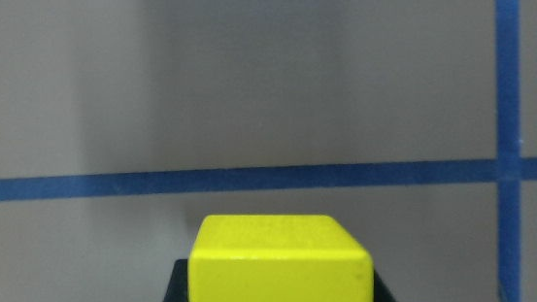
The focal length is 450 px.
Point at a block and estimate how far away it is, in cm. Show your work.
Location: (281, 287)
Edge pixels: (188, 294), (372, 294)
Apparent size = 372 - 188 = 184 px
Actual size ≈ 5.0 cm
Depth = focal length × actual size / apparent size = 450 × 5.0 / 184 = 12.2 cm
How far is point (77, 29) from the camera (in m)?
0.200
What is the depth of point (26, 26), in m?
0.200
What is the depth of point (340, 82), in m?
0.198
